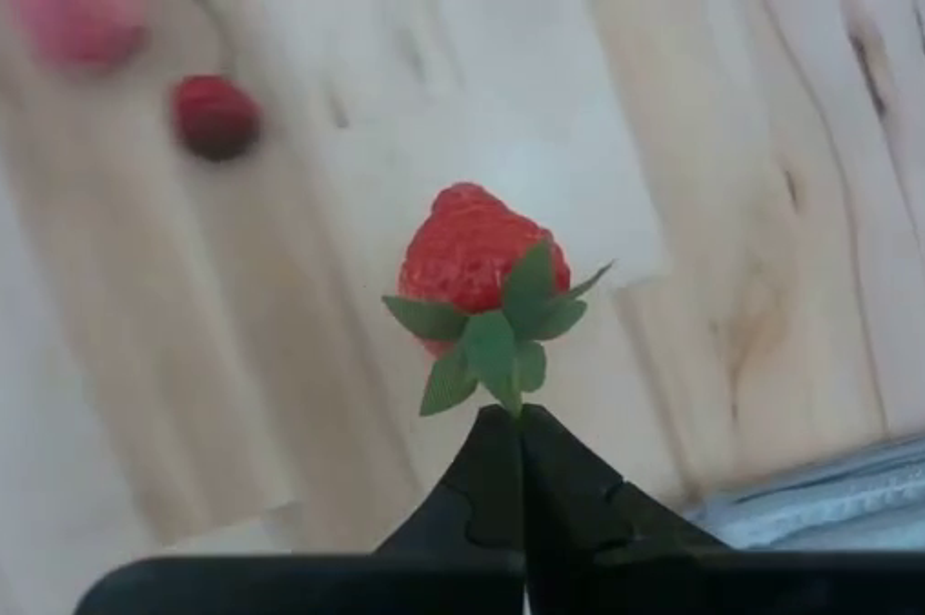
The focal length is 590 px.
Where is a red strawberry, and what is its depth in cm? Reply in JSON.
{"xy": [217, 111], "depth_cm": 15.5}
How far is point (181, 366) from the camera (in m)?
0.173
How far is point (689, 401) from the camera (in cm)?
18.8
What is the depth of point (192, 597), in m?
0.035
